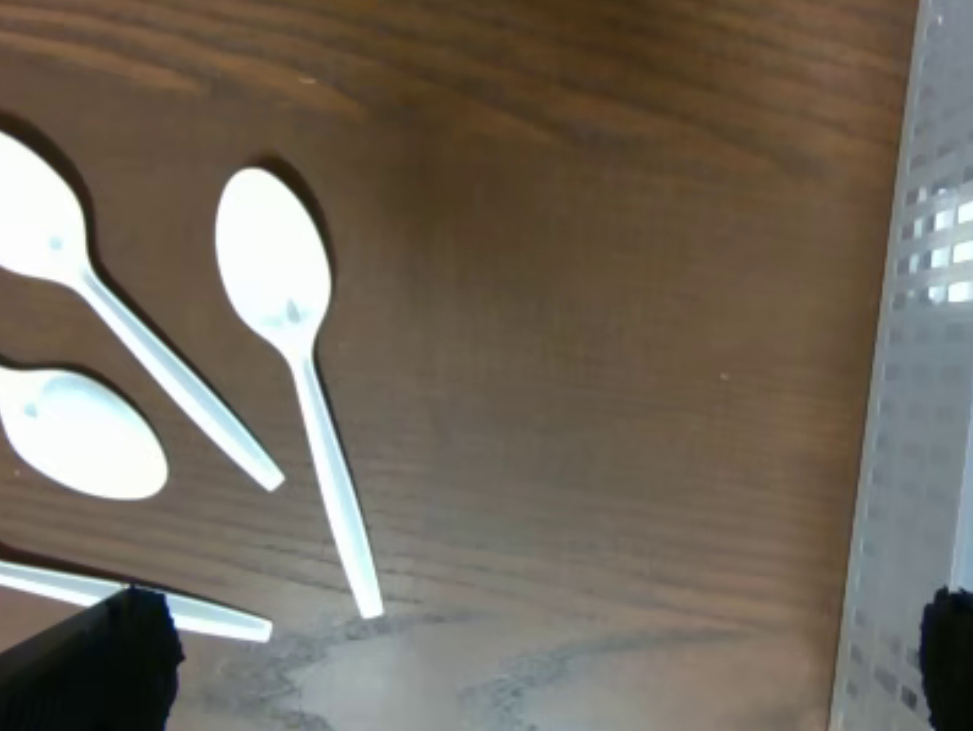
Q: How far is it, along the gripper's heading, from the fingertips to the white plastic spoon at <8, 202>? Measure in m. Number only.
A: 0.203
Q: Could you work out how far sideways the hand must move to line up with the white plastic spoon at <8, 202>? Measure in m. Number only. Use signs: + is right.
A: -0.188
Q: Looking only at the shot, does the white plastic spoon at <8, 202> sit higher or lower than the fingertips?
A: higher
